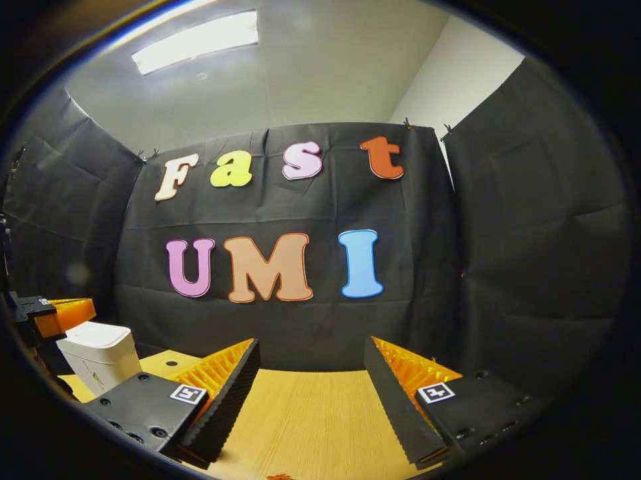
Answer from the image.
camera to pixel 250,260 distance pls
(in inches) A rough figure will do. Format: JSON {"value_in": 33}
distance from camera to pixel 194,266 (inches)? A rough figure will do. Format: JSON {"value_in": 33}
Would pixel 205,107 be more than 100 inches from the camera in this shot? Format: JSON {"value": false}
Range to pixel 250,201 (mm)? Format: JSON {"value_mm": 921}
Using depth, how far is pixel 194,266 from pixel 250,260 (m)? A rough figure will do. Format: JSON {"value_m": 0.27}
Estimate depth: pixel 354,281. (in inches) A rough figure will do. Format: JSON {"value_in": 31}
